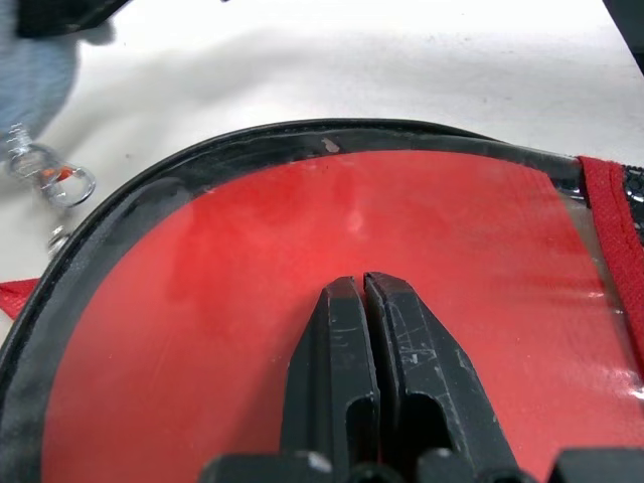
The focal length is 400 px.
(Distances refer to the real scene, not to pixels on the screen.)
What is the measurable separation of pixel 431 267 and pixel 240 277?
54mm

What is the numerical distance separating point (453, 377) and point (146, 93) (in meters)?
0.195

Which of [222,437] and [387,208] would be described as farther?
[387,208]

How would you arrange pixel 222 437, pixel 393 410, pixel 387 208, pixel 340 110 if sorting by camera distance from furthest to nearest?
pixel 340 110, pixel 387 208, pixel 222 437, pixel 393 410

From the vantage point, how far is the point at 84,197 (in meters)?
0.152

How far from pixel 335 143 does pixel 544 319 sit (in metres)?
0.086

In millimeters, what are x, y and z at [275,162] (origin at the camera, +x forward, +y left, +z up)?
(137, 16, 28)

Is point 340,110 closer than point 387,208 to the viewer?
No

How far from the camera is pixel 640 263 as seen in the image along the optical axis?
0.110m

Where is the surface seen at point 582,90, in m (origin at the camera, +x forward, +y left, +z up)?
(0.184, -0.123, 0.072)

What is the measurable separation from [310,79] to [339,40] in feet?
0.136

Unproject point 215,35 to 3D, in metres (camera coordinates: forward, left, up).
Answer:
(0.228, 0.062, 0.121)

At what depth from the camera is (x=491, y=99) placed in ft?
0.601

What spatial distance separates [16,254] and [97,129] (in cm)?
6.6

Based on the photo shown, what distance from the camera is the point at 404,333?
0.230ft

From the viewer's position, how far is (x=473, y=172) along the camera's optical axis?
0.433 feet

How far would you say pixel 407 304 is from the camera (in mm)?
78

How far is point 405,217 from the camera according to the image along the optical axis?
0.123m

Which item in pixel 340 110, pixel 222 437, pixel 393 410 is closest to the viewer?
pixel 393 410

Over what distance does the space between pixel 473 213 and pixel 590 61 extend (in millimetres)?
142

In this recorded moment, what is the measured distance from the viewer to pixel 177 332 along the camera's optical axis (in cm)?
10.2

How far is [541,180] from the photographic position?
0.428 feet

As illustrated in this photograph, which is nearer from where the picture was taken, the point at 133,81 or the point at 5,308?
the point at 5,308
